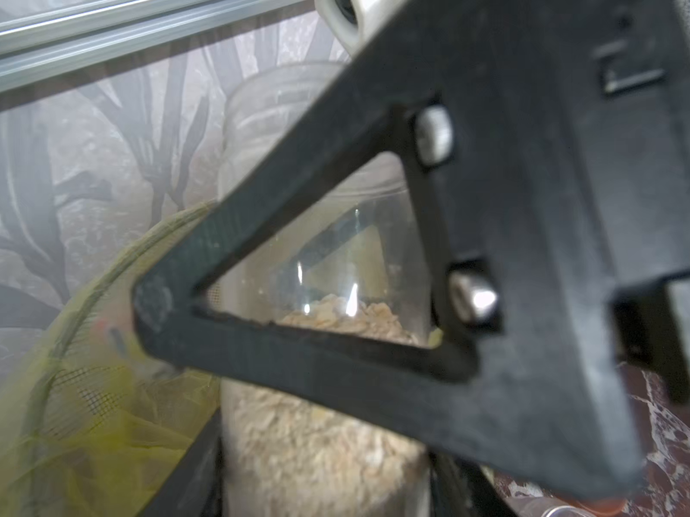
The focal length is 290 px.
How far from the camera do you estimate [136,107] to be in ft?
0.939

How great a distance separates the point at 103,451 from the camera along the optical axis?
17.9cm

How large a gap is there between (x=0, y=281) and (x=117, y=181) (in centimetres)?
14.7

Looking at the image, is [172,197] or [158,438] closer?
[158,438]

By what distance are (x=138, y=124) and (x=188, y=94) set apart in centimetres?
6.0

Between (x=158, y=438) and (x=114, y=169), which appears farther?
(x=114, y=169)

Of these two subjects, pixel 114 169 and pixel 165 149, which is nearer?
pixel 114 169

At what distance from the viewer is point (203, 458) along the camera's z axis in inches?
2.79

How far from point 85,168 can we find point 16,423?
235 mm

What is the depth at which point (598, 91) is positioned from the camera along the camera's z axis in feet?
0.121

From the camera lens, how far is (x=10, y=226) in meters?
0.268

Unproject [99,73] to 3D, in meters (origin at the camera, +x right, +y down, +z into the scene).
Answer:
(-0.221, -0.157, 0.253)

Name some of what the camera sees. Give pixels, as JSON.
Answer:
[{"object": "oatmeal", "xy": [313, 448]}]

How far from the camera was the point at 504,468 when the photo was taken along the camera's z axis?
0.125ft

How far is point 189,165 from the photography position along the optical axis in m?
0.355

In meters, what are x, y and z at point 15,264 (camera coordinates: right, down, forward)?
(-0.338, 0.005, 0.287)

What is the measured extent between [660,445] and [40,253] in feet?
2.520

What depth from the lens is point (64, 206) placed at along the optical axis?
0.289 meters
